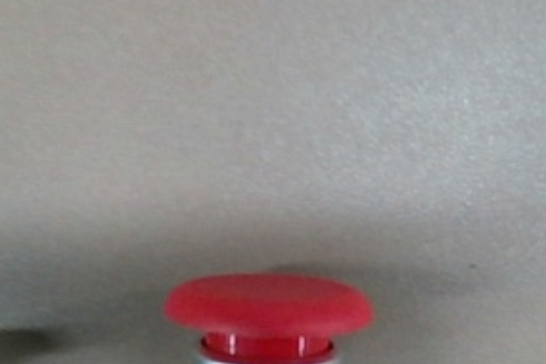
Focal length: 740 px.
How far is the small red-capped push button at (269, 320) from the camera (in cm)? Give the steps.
Physical span ≈ 3.7 cm
Edge pixels: (173, 320), (370, 320)
Span in pixels = 370 - 173 = 197 px
Depth = focal length · physical span / span in pixels = 740 · 3.7 / 197 = 13.9 cm
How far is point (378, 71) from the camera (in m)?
0.158
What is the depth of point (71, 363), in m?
0.167
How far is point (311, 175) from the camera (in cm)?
16.1
